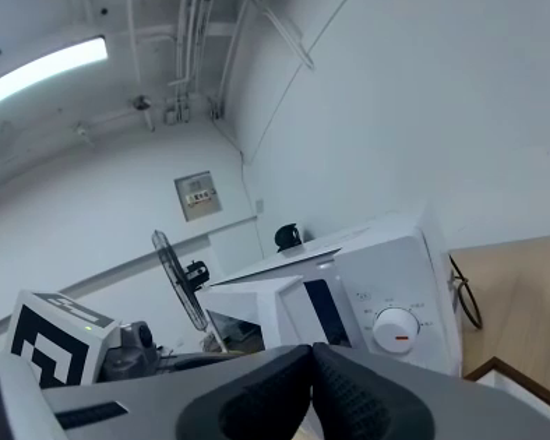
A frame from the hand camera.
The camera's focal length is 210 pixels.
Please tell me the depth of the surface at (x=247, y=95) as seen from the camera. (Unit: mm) Roughly 2375 mm from the viewpoint.
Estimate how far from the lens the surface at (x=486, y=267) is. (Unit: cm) It's 45.1 cm away.
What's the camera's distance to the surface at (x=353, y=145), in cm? Looks like 121.0 cm.
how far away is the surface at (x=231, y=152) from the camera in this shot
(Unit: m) It's roughly 3.165 m from the lens.
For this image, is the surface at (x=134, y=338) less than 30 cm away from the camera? Yes
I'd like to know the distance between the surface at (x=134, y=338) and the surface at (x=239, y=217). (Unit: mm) Roughly 2906 mm.
